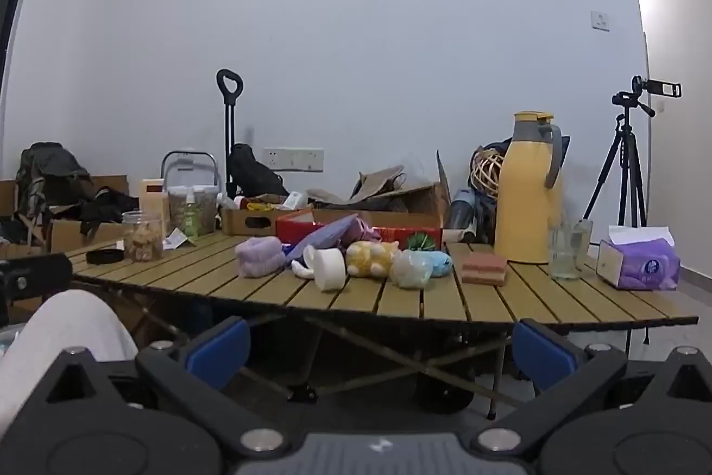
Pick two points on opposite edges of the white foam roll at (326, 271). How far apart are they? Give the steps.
True size ≈ 5.9 cm
Edges: (325, 249), (328, 290)
Size in the image = √((328 - 325)² + (290 - 249)²) = 41 px
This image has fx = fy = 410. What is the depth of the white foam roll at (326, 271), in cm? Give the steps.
Distance = focal length × true size / size in the image = 410 × 5.9 / 41 = 59.0 cm
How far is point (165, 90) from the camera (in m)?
1.580
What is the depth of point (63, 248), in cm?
101.7
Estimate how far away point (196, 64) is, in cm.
155.9
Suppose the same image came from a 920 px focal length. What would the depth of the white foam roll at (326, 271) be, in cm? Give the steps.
Distance = focal length × true size / size in the image = 920 × 5.9 / 41 = 132.4 cm
